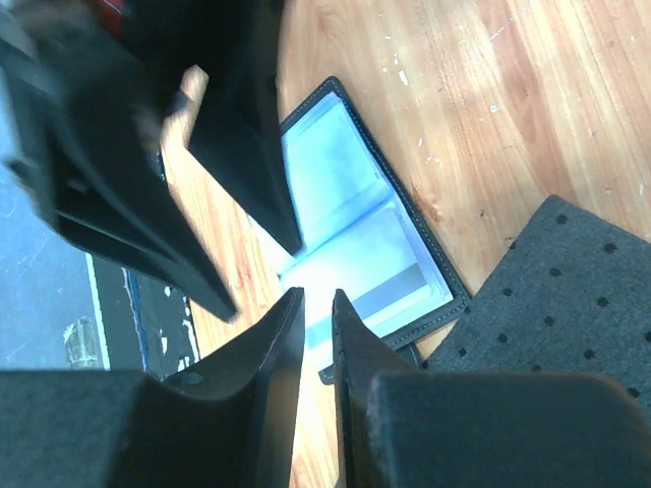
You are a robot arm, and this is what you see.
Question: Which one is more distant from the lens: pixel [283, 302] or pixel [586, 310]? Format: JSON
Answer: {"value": "pixel [586, 310]"}

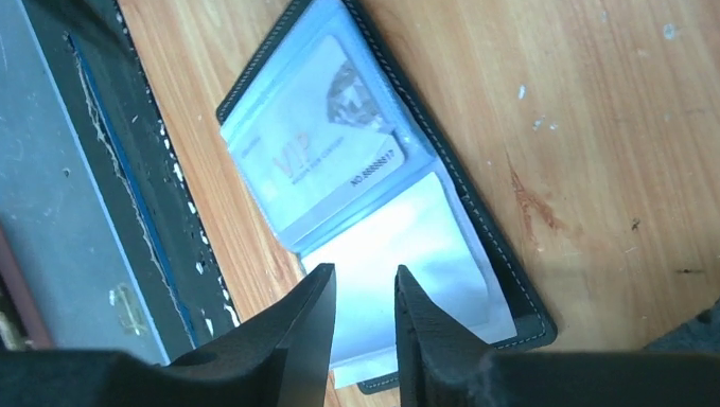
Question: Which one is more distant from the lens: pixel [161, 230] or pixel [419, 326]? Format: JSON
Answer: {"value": "pixel [161, 230]"}

